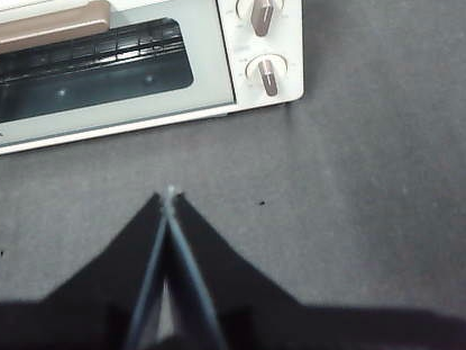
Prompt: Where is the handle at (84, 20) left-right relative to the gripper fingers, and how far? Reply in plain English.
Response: Measured left/right from the fingertips, the handle at (84, 20) sits 62 millimetres to the left.

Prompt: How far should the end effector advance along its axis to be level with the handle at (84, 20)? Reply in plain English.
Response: In the gripper's forward direction, the gap from the tips to the handle at (84, 20) measures 247 millimetres.

